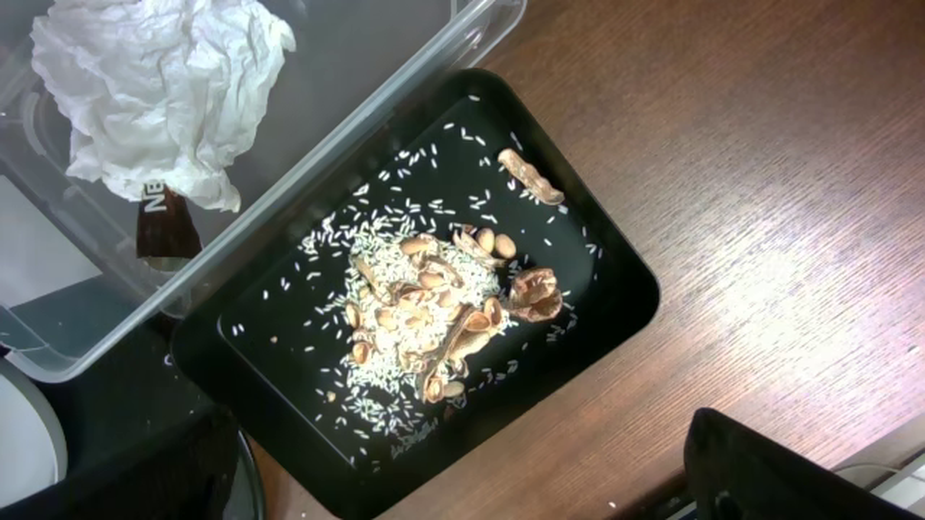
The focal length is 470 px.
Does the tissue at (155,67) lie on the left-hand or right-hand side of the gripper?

left

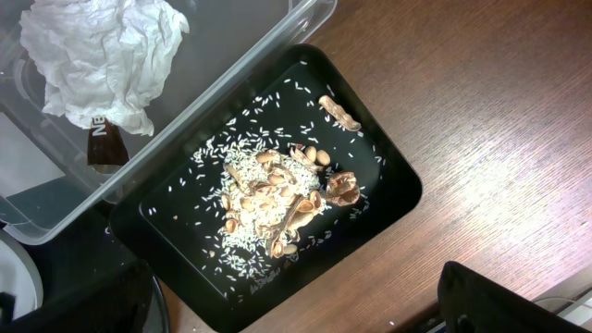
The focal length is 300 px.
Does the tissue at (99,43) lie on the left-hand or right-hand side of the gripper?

left

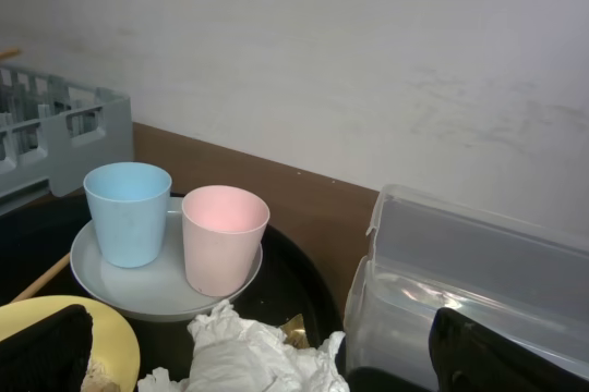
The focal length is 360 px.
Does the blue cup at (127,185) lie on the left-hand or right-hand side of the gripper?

left

